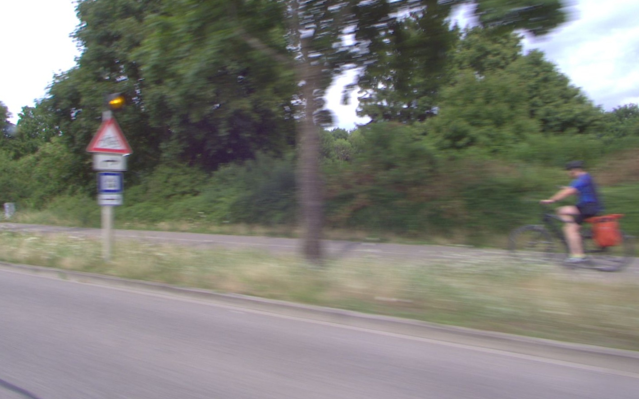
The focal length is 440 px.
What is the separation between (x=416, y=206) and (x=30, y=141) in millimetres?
59072

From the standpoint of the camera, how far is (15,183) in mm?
28807

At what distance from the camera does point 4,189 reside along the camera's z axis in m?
28.2

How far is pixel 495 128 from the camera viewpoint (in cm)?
2340

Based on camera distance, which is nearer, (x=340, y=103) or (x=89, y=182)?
(x=340, y=103)

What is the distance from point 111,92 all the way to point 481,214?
13.9 m

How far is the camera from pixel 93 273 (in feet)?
26.4

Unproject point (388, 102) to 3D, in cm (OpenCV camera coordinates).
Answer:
(592, -820, 3910)

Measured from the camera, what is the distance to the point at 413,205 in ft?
41.9

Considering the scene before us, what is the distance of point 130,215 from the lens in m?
18.0

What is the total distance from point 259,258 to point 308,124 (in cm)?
285

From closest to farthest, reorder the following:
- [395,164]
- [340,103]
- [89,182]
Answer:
[340,103], [395,164], [89,182]

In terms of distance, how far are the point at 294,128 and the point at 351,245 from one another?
41.1ft

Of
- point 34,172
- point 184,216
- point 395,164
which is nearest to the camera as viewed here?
point 395,164

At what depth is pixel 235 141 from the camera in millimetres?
17004

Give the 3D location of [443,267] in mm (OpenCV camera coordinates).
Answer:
(1990, 1050, 7340)

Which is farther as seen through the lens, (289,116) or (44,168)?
(44,168)

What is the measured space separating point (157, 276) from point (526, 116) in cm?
2061

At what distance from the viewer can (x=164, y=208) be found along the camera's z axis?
57.0ft

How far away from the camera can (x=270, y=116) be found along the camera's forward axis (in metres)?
17.8

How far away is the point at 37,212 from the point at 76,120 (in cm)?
805

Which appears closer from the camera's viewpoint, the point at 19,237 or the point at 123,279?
the point at 123,279

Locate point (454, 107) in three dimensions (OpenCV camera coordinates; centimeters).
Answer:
(711, -471, 2417)
